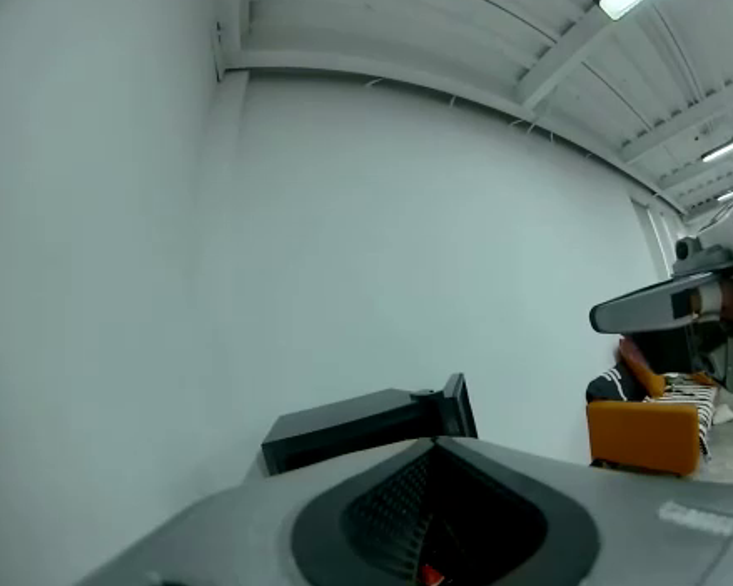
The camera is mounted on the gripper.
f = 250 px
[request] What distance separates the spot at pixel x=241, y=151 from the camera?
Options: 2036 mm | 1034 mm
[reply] 1034 mm
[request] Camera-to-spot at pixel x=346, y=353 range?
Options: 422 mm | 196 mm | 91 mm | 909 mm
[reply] 909 mm
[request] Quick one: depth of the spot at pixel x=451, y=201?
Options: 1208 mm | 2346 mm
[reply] 1208 mm
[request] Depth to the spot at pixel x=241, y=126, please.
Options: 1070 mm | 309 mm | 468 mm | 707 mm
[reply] 1070 mm
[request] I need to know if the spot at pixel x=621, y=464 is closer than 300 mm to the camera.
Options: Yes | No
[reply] No
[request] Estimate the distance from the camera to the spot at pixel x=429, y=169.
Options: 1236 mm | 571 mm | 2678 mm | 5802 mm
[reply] 1236 mm
